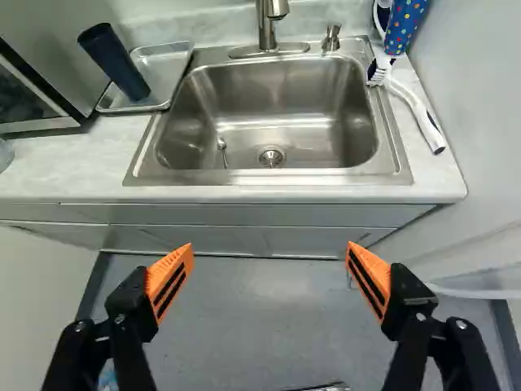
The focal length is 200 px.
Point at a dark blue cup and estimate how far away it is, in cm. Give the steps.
Location: (114, 61)
Opposite edges: (105, 73), (128, 53)
Span in the image = √((128 - 105)² + (73 - 53)²) = 30 px
Real span ≈ 7.8 cm
Distance = focal length · real span / span in the image = 200 · 7.8 / 30 = 52.0 cm
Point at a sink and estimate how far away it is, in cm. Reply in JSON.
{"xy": [278, 98], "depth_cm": 70.6}
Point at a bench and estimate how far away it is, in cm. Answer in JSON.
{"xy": [73, 167], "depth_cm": 50.0}
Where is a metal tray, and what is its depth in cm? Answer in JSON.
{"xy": [177, 73], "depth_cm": 62.2}
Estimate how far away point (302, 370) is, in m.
0.970
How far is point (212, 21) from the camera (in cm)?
62.4
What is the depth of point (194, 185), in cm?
43.6
